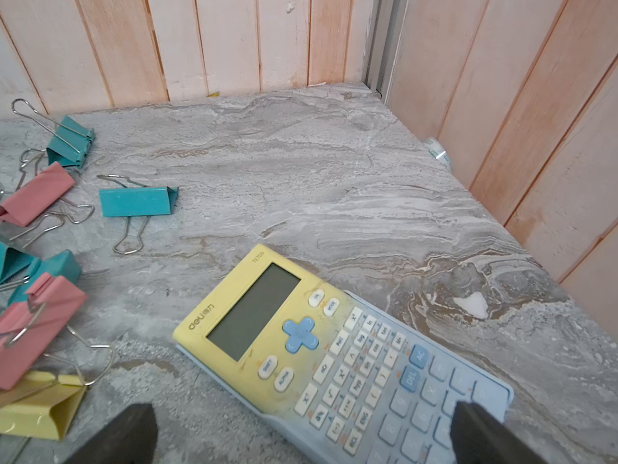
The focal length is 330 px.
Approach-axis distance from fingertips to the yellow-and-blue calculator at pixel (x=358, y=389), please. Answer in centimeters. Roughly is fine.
5
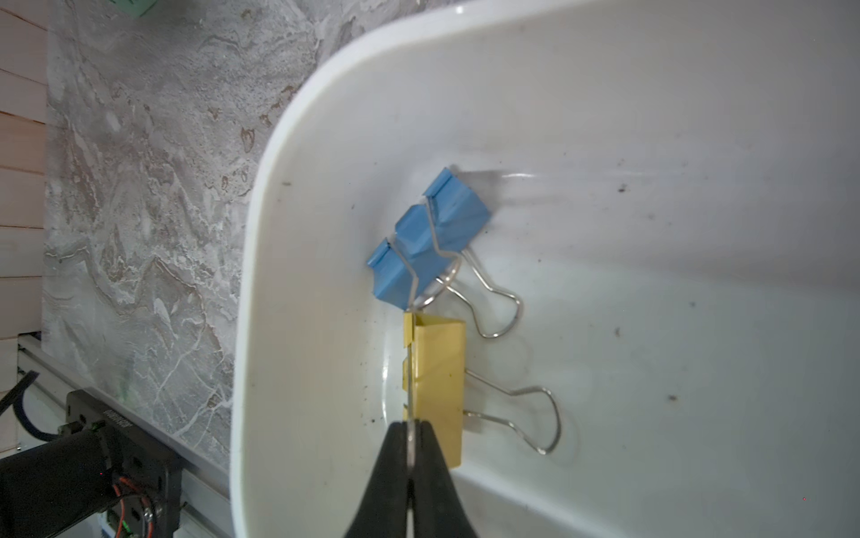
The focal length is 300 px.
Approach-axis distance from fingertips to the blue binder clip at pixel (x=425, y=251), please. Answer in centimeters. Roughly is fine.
4
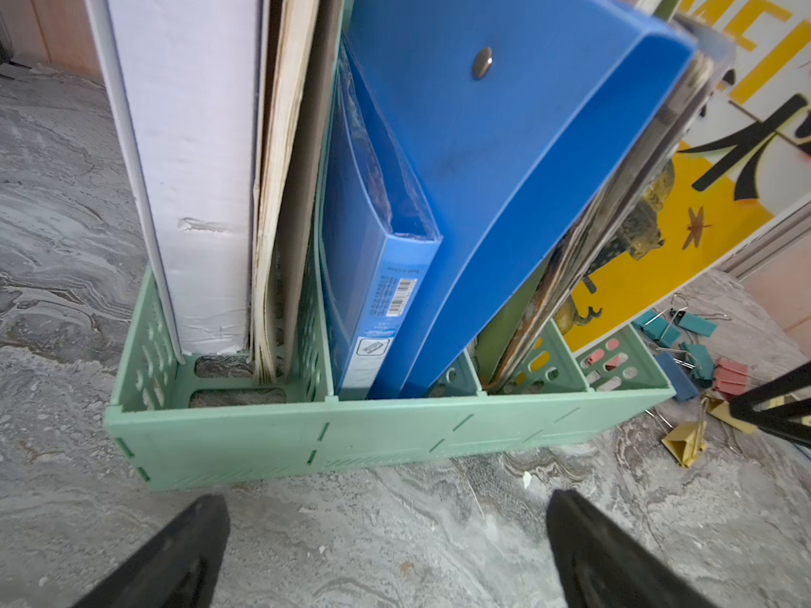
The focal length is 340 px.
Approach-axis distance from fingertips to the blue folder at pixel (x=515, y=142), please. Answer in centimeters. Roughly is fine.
4
